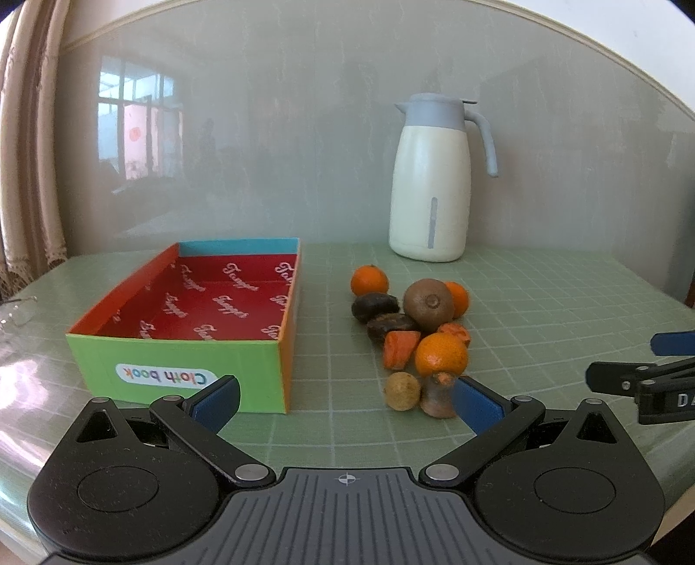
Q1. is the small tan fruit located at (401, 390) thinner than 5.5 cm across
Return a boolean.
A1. true

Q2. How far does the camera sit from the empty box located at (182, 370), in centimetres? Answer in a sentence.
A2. From the viewpoint of this photo, the empty box located at (182, 370) is 18.0 cm away.

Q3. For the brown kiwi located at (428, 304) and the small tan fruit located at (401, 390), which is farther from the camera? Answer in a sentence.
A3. Comparing how far the brown kiwi located at (428, 304) and the small tan fruit located at (401, 390) are from the camera, the farther is the brown kiwi.

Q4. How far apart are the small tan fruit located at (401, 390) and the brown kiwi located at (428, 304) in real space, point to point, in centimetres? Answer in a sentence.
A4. The distance of the small tan fruit located at (401, 390) from the brown kiwi located at (428, 304) is about 9.4 cm.

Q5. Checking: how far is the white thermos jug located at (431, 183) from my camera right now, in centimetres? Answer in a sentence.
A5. The white thermos jug located at (431, 183) lies at roughly 44.5 cm from the camera.

